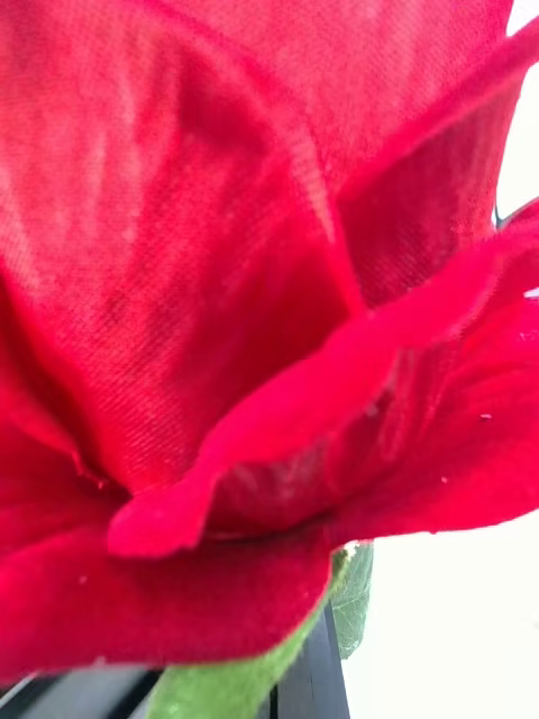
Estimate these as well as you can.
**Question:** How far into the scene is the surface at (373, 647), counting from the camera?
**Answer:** Roughly 41.2cm.

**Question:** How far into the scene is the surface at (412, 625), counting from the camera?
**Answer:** Roughly 41.9cm.

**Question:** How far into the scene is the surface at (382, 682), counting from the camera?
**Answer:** Roughly 38.5cm.

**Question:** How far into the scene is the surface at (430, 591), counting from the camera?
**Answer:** Roughly 44.0cm.

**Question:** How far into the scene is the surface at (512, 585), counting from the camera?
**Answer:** Roughly 41.6cm.

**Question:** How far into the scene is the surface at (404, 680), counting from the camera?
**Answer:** Roughly 38.0cm.

